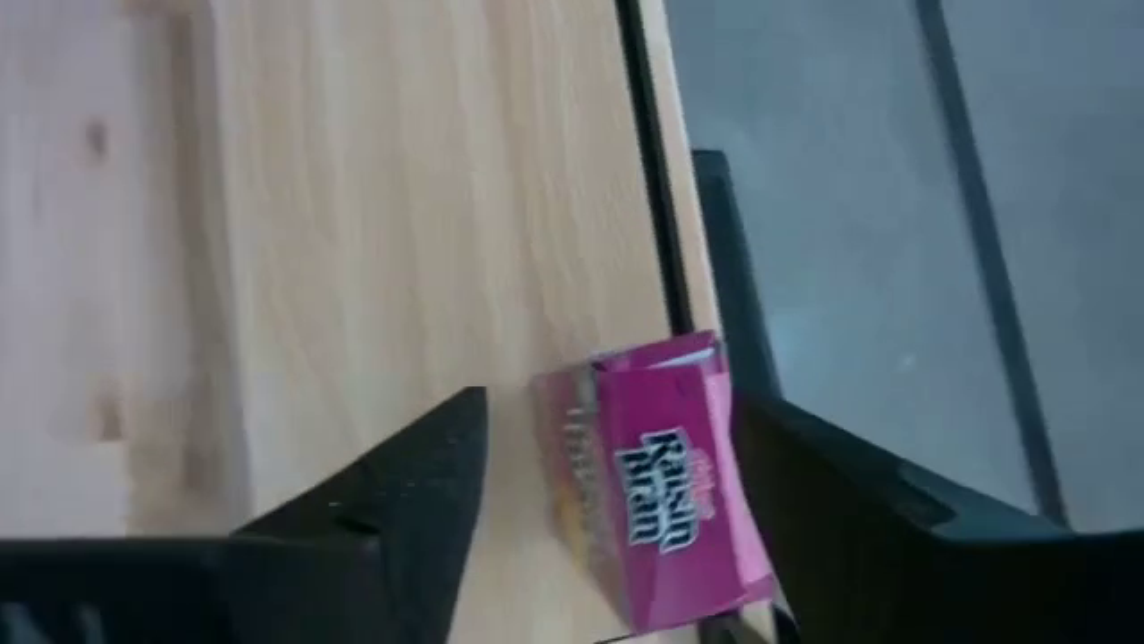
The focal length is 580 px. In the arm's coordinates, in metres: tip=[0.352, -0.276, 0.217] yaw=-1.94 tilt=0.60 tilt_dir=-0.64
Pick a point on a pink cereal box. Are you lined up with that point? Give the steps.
Pink cereal box: pixel (662, 474)
Where the gripper would land if lowered vertically: (526, 436)
Error right in the image ≈ 0.022 m
Error up in the image ≈ -0.012 m
Image right, in the arm's axes = (cos(yaw), sin(yaw)) = (cos(-1.94), sin(-1.94)) = (-0.361, -0.933)
Image up, in the arm's axes = (-sin(yaw), cos(yaw)) = (0.933, -0.361)
Move = error right × image right + error up × image up = 0.022 × (-0.361, -0.933) + (-0.012) × (0.933, -0.361) = (-0.019, -0.016) m
Goal = tip + move = (0.352, -0.276) + (-0.019, -0.016) = (0.333, -0.292) m
Distance to move = √((-0.019)² + (-0.016)²) = 0.025 m
Lined up (within 0.02 m)? 0.025 ≥ 0.02, so no
